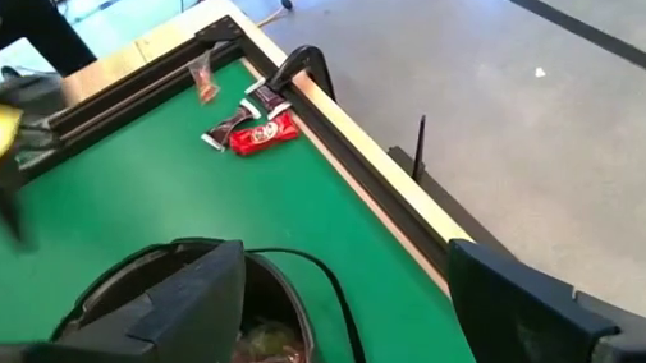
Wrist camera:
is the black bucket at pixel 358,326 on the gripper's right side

yes

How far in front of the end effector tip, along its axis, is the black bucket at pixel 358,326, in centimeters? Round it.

20 centimeters from the fingertips.

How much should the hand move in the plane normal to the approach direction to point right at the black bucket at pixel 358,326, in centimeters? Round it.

You'd move 3 centimeters to the right and 18 centimeters down.

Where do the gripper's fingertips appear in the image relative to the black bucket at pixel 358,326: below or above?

In the image, the gripper's fingertips are above the black bucket at pixel 358,326.

